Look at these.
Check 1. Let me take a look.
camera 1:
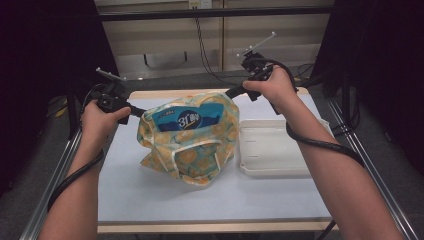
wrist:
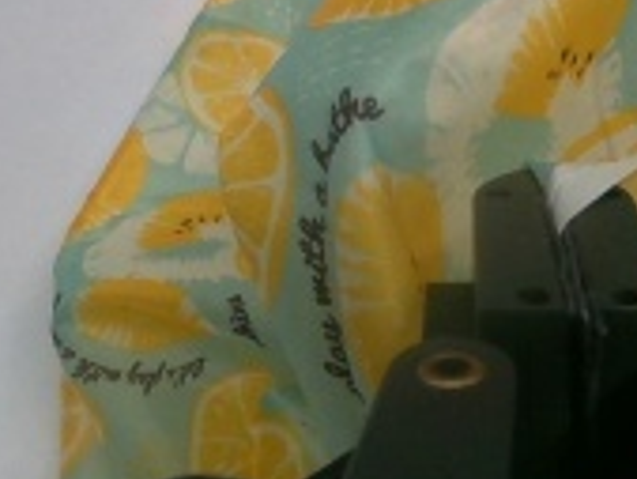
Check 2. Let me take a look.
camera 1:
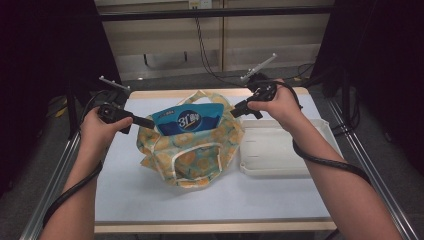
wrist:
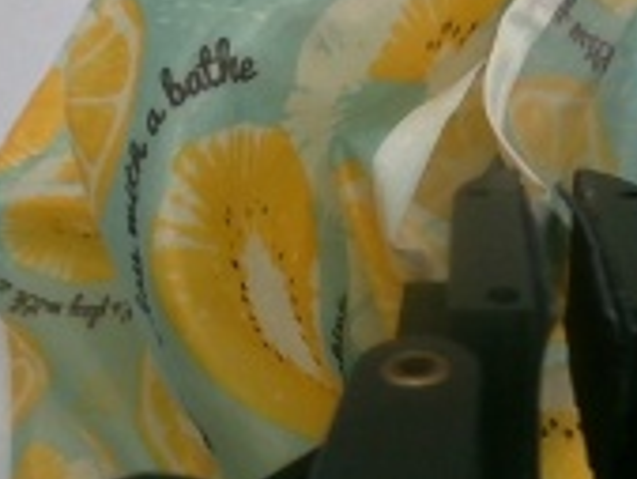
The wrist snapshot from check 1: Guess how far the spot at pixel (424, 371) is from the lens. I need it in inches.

2.9 in

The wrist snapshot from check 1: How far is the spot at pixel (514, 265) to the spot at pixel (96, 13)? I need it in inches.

9.3 in

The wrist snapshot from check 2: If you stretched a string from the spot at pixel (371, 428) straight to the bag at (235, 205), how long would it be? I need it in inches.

3.5 in

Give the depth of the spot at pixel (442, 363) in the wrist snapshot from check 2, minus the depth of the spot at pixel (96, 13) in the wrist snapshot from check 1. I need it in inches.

-8.5 in

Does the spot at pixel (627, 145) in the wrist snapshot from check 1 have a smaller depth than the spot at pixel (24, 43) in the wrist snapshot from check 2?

Yes

